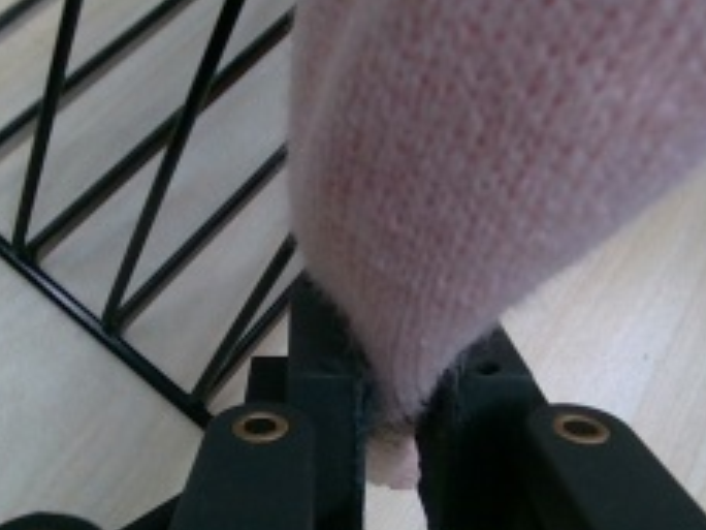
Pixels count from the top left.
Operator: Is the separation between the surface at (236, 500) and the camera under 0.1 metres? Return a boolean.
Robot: true
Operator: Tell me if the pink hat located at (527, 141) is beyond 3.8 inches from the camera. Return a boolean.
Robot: false
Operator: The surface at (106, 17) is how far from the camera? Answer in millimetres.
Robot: I'd estimate 219 millimetres.
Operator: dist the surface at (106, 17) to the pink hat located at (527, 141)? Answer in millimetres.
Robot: Around 196 millimetres.
